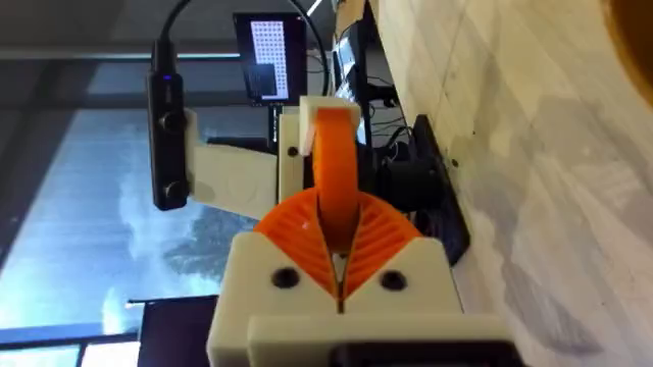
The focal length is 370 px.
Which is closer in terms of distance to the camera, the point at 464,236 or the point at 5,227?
the point at 464,236

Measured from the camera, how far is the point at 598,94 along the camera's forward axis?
0.728ft

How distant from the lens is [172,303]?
1.700 metres

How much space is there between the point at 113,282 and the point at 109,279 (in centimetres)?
2.9

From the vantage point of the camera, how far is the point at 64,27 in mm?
2361

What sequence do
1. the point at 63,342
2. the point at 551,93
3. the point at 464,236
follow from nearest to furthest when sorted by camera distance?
1. the point at 551,93
2. the point at 464,236
3. the point at 63,342

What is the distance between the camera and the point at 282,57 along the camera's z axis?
187.1 centimetres

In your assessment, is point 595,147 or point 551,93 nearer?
point 595,147

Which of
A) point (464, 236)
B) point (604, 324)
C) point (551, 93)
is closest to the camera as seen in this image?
point (604, 324)

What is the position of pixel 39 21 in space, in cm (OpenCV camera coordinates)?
(-182.1, -97.9, 232.7)

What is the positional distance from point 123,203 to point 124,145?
38.6 cm

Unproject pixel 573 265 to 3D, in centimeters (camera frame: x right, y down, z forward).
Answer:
(16.1, 5.8, 24.7)

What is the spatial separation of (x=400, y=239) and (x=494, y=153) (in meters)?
0.224

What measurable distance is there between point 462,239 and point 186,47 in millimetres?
2706

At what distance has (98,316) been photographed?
1.961 meters

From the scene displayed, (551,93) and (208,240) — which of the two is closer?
(551,93)

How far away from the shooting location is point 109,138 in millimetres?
2333

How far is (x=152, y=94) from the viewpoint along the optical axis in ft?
1.009

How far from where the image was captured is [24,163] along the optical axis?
7.315 ft

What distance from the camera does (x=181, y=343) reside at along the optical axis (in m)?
1.637

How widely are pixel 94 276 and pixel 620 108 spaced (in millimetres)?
2398

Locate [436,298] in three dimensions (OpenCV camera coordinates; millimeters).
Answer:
(35, 40, 124)

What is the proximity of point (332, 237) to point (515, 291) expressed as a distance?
0.225 metres
